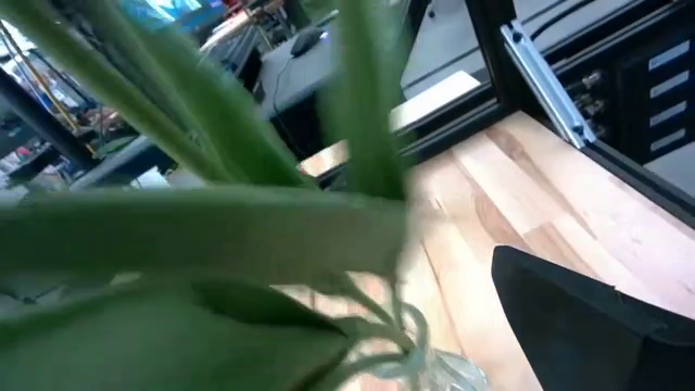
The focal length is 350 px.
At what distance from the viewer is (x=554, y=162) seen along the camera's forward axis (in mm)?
354

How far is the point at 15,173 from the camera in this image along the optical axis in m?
3.244

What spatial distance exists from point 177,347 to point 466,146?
42.9 centimetres

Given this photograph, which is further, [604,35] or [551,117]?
[604,35]

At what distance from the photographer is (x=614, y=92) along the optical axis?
436mm

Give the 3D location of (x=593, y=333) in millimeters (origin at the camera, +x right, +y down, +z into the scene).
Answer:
(47, 26, 68)

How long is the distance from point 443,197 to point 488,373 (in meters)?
0.196

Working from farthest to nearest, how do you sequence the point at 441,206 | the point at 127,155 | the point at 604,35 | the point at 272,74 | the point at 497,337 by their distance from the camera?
the point at 272,74 > the point at 127,155 > the point at 604,35 > the point at 441,206 > the point at 497,337

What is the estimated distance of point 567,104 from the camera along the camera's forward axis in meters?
0.356

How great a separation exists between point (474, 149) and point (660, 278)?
0.233 metres

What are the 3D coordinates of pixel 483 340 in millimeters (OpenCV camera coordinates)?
(101, 108, 266)

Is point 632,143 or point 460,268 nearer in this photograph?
point 460,268

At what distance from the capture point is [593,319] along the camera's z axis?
6.8 cm

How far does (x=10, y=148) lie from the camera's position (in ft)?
10.266

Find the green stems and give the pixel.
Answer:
(369,130)

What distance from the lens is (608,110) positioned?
0.453 meters

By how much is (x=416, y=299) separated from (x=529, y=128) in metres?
0.242

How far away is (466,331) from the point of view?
27.7cm
